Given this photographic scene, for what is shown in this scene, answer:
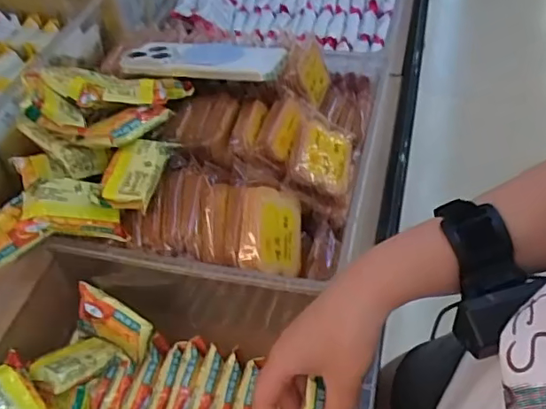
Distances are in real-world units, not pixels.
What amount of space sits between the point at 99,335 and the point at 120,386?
4.9cm

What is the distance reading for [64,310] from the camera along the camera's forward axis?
508 millimetres

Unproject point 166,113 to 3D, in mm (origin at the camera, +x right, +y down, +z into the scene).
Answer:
(-94, -80, 480)

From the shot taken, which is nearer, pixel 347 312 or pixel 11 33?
pixel 347 312

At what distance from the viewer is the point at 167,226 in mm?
463

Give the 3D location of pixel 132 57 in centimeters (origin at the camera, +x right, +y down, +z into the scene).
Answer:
(-13.6, -14.2, 52.9)

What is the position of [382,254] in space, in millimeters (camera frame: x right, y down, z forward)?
(72, 33, 358)

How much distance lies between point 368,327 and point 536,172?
0.15 metres

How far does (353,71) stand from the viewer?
63.0 cm

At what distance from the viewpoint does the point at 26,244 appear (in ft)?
1.49

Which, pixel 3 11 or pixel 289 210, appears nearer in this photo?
pixel 289 210

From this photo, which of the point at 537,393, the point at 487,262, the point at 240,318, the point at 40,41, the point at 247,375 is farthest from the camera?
the point at 40,41

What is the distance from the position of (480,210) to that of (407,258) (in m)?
0.06

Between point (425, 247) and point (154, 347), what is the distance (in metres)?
0.28

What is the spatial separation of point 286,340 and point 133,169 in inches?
7.34

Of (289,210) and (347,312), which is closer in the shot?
(347,312)

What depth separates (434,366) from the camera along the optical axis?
51.5cm

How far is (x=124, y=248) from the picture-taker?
45.9 cm

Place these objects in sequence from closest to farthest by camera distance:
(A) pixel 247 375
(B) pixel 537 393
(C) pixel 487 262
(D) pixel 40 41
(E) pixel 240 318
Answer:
(B) pixel 537 393, (C) pixel 487 262, (A) pixel 247 375, (E) pixel 240 318, (D) pixel 40 41

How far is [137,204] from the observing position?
0.43 meters

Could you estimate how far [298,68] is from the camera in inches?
21.54

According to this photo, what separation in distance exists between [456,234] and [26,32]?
51.6 centimetres

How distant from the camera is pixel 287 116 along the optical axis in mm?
515
